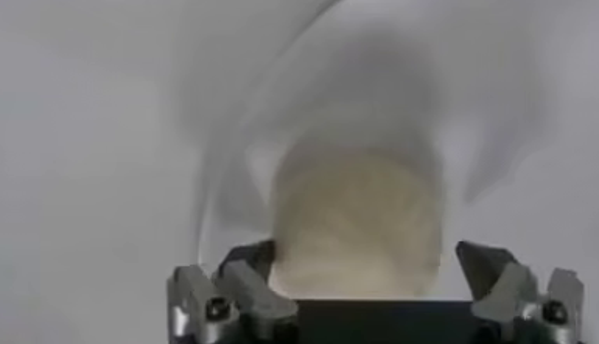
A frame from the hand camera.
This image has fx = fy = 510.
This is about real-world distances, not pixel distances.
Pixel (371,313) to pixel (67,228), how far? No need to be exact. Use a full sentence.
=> Between pixel (371,313) and pixel (67,228), the distance is 16 centimeters.
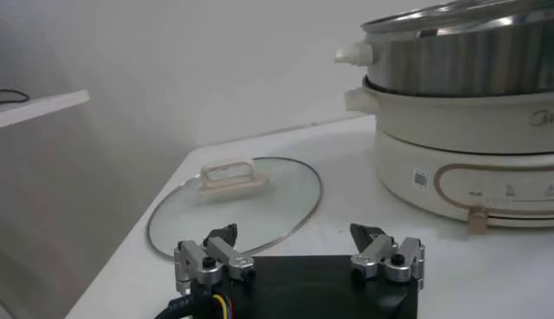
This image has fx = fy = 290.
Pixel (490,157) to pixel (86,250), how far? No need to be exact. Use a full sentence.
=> Between pixel (490,157) and pixel (86,250), the distance is 105 centimeters.
